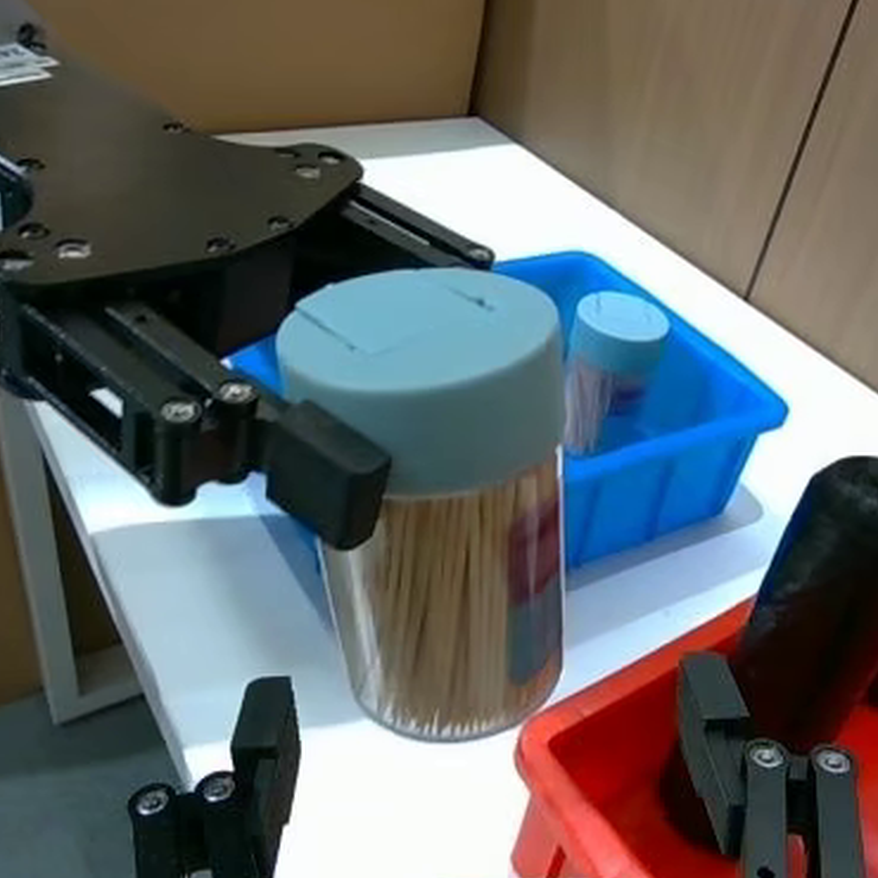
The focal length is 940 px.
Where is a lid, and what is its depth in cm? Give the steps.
Location: (435, 361)
Endpoints: (286, 390), (561, 373)
Apparent span = √((561 - 286)² + (390 - 373)²) = 276 px
Actual span ≈ 4.5 cm
Depth = focal length × actual span / apparent span = 940 × 4.5 / 276 = 15.3 cm
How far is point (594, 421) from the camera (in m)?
0.499
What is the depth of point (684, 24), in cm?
70.1
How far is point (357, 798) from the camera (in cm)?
34.0
